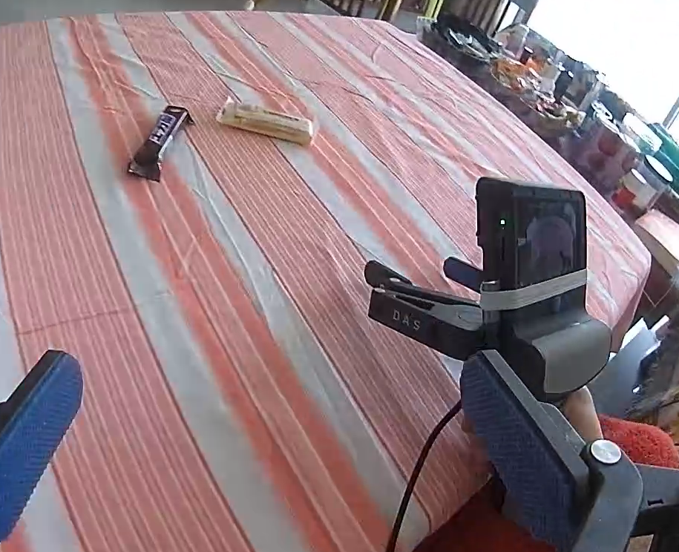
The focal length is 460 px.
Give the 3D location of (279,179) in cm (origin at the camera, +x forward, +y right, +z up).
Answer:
(40.9, -5.4, 8.8)

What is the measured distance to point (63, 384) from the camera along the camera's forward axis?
9.4 cm

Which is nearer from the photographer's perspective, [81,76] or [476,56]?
[81,76]

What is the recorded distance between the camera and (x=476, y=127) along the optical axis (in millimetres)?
648

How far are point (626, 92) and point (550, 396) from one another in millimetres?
3354

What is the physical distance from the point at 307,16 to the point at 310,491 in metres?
0.783

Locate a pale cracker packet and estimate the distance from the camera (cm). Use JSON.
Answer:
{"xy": [266, 122], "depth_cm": 43.9}

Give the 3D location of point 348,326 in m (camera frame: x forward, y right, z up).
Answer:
(0.331, 0.007, -0.036)

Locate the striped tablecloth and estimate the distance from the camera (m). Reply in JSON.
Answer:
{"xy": [263, 270], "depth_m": 0.335}

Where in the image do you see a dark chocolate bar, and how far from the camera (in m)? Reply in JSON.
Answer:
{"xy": [159, 142], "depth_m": 0.356}

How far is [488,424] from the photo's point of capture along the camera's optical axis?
0.343 feet

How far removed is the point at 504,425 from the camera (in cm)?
9.6

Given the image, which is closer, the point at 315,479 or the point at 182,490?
the point at 182,490

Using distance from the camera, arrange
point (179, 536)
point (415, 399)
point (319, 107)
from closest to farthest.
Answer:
point (179, 536)
point (415, 399)
point (319, 107)

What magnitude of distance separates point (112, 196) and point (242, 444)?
0.215 meters

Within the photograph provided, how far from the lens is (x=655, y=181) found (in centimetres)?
80.6

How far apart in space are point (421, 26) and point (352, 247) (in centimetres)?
89.5

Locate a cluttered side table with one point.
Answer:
(559, 99)

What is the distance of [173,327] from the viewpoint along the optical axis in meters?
0.278

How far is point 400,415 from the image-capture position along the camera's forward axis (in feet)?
0.979

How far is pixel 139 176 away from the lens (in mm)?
349
